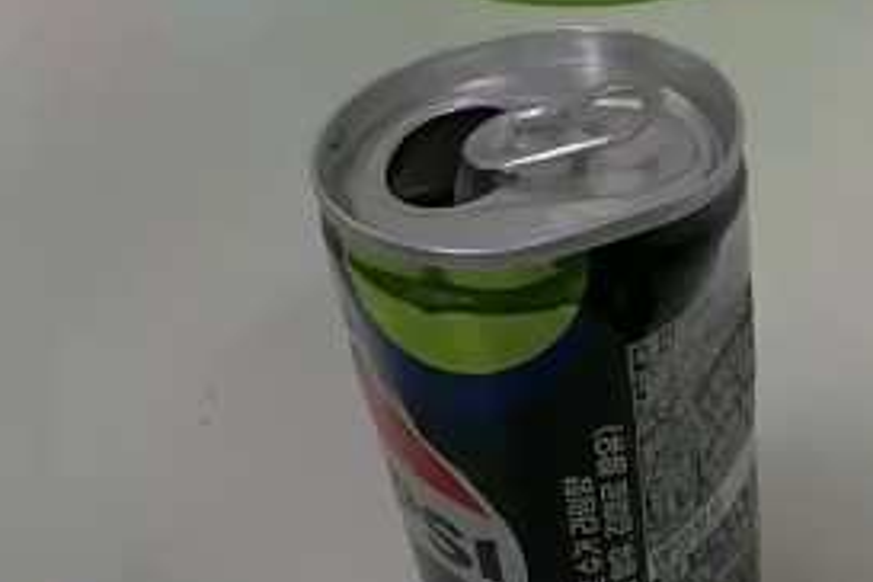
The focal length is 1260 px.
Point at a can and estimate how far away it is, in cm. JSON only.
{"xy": [548, 305], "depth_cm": 13.6}
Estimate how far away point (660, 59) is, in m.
0.160
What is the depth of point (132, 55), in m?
0.429
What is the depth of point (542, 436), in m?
0.146
